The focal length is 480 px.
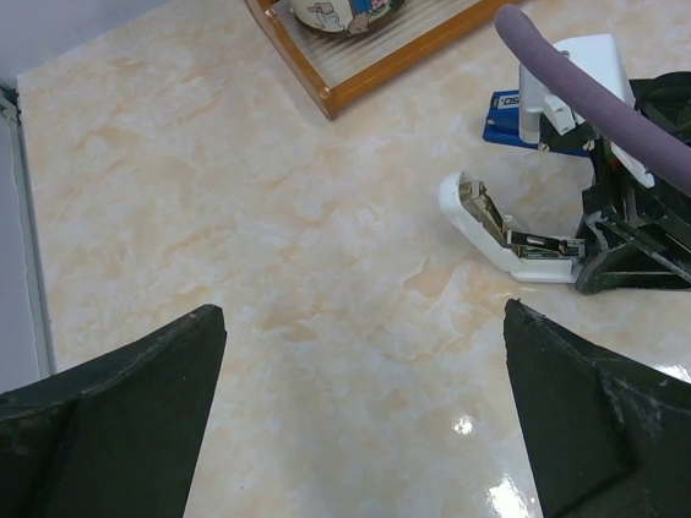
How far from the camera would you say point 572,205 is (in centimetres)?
37.6

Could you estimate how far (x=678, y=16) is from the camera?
1.369ft

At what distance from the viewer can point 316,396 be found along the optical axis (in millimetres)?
367

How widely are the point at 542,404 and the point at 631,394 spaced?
39mm

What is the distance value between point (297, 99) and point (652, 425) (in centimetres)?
45.7

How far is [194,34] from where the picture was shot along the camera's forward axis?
54.4 cm

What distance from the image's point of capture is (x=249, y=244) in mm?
428

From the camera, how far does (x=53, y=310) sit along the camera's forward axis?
1.472ft

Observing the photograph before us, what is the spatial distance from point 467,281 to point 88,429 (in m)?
0.33

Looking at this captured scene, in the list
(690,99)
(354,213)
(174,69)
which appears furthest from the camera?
(174,69)

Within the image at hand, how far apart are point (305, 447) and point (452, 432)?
0.11m

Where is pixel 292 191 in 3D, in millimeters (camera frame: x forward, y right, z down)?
(438, -48, -61)

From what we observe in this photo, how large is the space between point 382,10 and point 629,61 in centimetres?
22.7

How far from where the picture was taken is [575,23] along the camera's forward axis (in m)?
0.44

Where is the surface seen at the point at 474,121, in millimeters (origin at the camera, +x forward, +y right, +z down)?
(424, 116, -123)

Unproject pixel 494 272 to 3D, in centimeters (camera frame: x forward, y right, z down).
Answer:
(37.1, 11.6, 1.1)

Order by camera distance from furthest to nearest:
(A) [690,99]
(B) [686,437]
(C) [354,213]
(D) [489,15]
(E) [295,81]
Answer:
(E) [295,81]
(D) [489,15]
(C) [354,213]
(A) [690,99]
(B) [686,437]

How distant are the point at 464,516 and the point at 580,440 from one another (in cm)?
26.3

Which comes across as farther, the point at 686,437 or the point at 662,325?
the point at 662,325

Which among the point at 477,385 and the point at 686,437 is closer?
the point at 686,437

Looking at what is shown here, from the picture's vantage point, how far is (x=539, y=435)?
0.12 meters

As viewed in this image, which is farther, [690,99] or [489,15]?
[489,15]

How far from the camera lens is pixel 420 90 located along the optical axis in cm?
44.9
